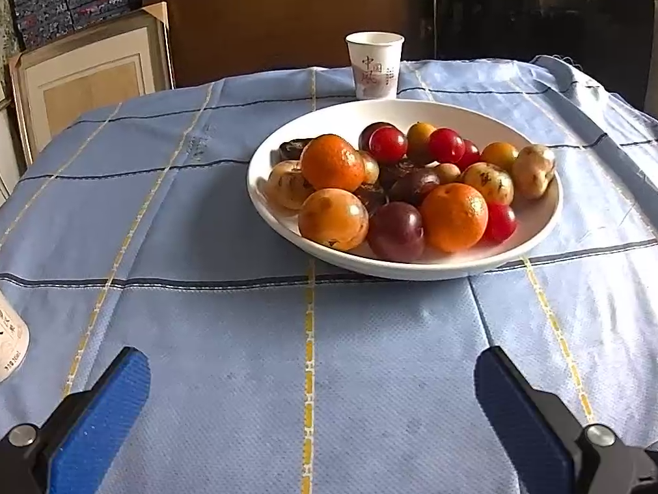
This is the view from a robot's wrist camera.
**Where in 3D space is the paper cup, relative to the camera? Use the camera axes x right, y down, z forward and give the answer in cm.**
7.4, -22.6, 43.6

